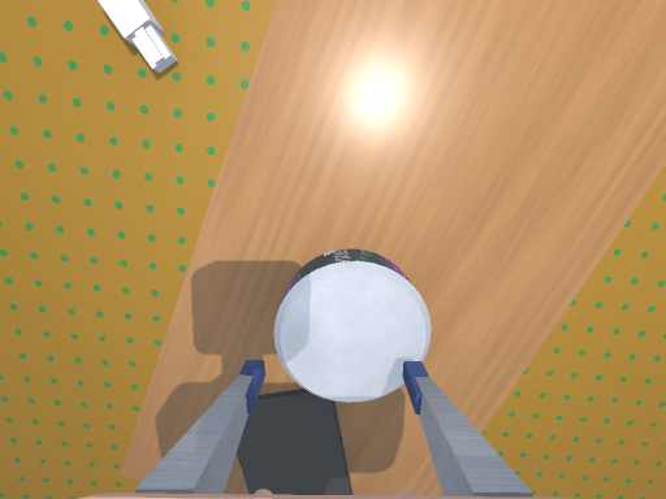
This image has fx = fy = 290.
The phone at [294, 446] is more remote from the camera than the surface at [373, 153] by 39 mm.
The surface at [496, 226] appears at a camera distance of 173 mm.
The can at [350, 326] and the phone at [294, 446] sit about 116 mm from each other.
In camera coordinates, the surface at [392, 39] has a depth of 148 mm.
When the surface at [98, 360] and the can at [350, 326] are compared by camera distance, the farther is the surface at [98, 360].
